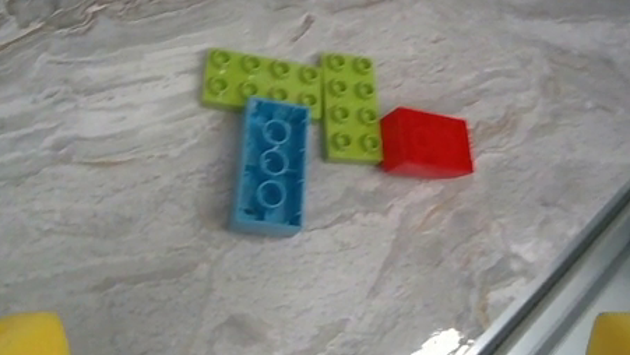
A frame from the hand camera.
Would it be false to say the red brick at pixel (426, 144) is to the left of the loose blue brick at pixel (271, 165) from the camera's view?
yes
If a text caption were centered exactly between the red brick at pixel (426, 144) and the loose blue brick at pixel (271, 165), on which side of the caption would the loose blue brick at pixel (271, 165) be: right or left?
left
